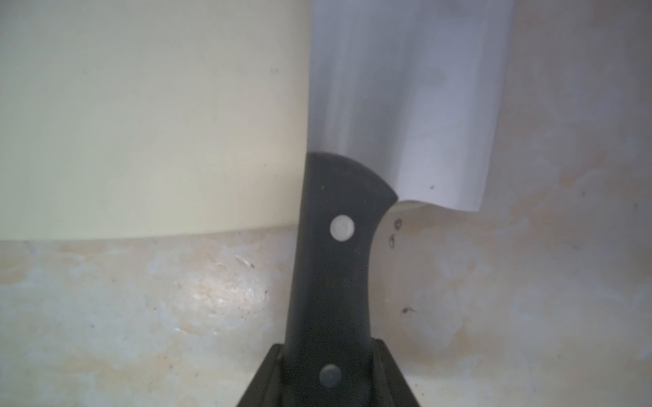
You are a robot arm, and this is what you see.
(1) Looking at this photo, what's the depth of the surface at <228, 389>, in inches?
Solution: 4.1 inches
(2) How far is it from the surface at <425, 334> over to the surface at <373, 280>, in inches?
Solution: 1.3 inches
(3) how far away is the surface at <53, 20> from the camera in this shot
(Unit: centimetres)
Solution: 7.5 centimetres
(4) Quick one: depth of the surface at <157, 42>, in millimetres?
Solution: 76 millimetres
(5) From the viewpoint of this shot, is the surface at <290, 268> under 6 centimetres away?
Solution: No
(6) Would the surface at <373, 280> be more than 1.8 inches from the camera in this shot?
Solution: Yes
